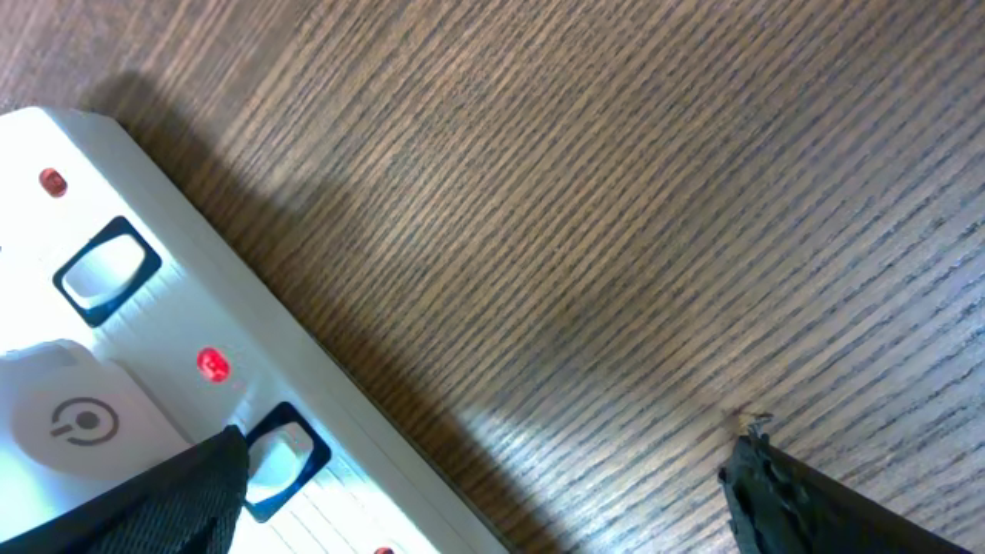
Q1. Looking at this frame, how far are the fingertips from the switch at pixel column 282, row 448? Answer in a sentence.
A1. The switch at pixel column 282, row 448 sits 4.2 centimetres from the gripper's fingertips.

